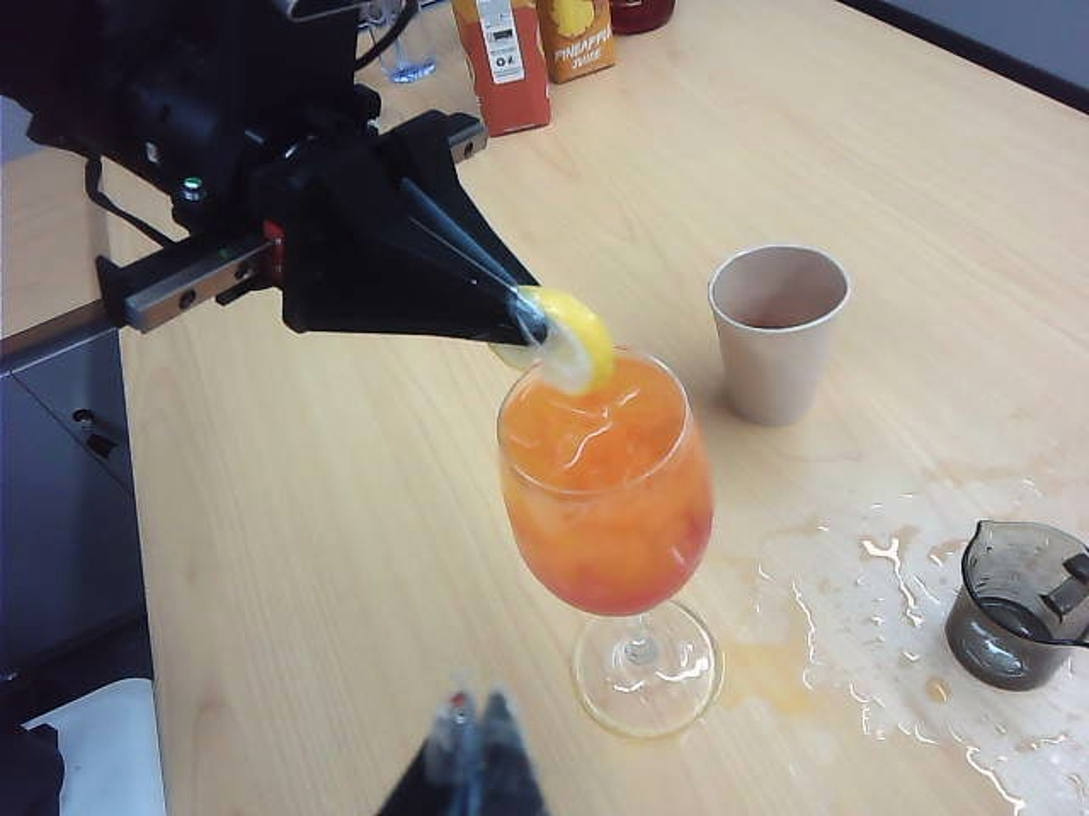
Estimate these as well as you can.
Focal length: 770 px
(1) To end up at the lemon slice, should the beige paper cup be nudged left or right?
Solution: left
(2) To end up at the beige paper cup, should the orange-over-red drink be nudged left or right?
Solution: right
(3) Is the orange-over-red drink skinnier than 13 cm?
Solution: yep
